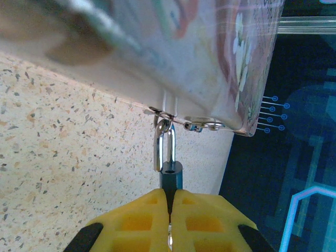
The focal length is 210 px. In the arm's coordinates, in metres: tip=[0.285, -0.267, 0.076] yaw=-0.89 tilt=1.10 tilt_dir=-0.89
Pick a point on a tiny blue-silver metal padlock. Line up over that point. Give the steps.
Tiny blue-silver metal padlock: at (171, 173)
Spot straight below the gripper: (71, 160)
Offset right in the image ≈ 0.003 m
Offset up in the image ≈ 0.013 m (measured parallel to the ground, though from here the point appears below the landing spot)
Image right, in the arm's axes = (cos(yaw), sin(yaw)) = (cos(-0.89), sin(-0.89)) = (0.629, -0.777)
Image up, in the arm's axes = (-sin(yaw), cos(yaw)) = (0.777, 0.629)
Move = offset right × image right + offset up × image up = 0.003 × (0.629, -0.777) + 0.013 × (0.777, 0.629) = (0.012, 0.006) m
Target = tip + move = (0.285, -0.267) + (0.012, 0.006) = (0.297, -0.261) m
Length of the move = √(0.012² + 0.006²) = 0.013 m
Already lined up (within 0.02 m)? 0.013 < 0.02, so yes
